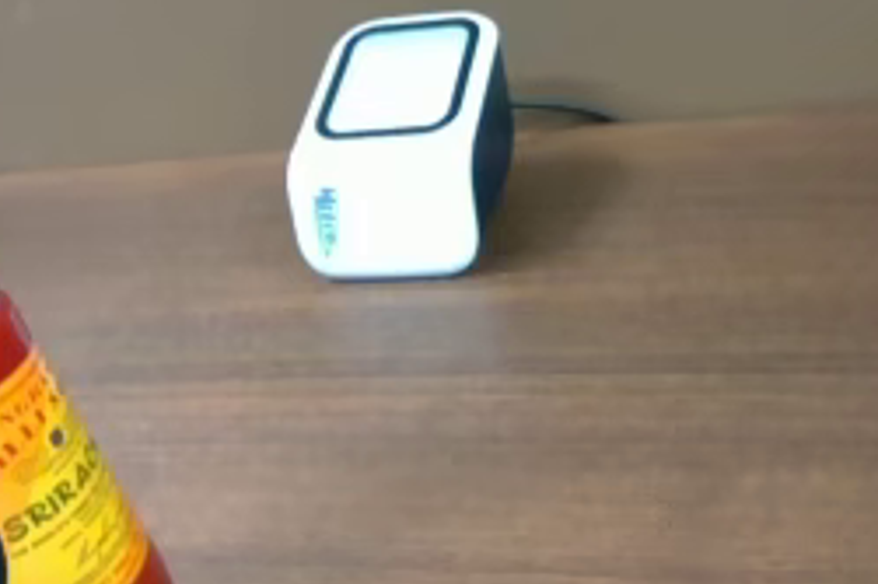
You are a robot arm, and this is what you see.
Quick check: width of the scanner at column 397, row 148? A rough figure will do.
10 cm
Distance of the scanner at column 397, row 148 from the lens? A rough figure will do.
51 cm
